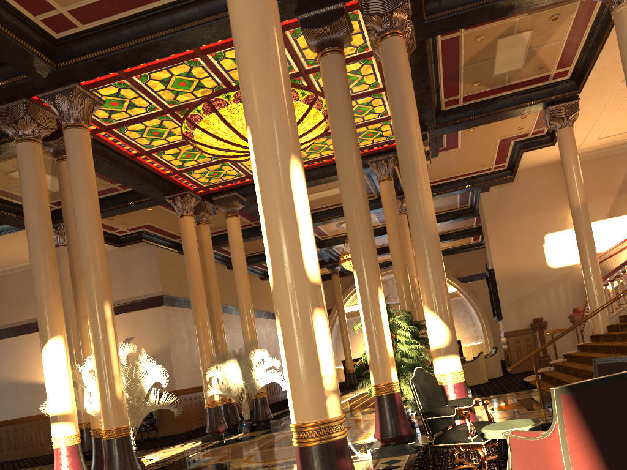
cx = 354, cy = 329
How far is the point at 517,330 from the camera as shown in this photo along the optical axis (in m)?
16.8

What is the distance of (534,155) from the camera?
15.6 metres

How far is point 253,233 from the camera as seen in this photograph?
17.6 metres

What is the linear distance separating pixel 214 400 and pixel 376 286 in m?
6.88

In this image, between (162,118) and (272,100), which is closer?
(272,100)

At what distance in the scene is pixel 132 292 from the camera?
16809mm

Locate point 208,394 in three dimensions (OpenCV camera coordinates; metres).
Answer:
(-3.39, 1.50, 12.36)

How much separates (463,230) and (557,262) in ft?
24.8

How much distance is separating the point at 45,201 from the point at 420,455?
6652 mm

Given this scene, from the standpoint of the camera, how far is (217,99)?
9043 millimetres

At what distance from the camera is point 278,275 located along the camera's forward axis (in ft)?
11.5

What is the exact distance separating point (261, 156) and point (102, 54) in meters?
5.26

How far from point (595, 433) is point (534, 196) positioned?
15127 millimetres

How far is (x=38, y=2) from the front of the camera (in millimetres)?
6429

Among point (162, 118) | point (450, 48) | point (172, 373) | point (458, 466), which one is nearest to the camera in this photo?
point (458, 466)

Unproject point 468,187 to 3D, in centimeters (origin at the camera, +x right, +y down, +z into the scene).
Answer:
(340, -437, 1635)

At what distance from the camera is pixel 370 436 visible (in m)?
8.77

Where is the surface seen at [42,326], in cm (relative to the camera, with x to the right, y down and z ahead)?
(-455, -5, 774)

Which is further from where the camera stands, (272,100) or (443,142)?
(443,142)

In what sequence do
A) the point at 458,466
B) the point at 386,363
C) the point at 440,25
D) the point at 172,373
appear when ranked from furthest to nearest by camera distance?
the point at 172,373 → the point at 440,25 → the point at 386,363 → the point at 458,466

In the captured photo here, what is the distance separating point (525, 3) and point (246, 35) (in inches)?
228

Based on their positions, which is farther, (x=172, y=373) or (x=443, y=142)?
(x=172, y=373)

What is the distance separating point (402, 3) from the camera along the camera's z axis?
6.76 m
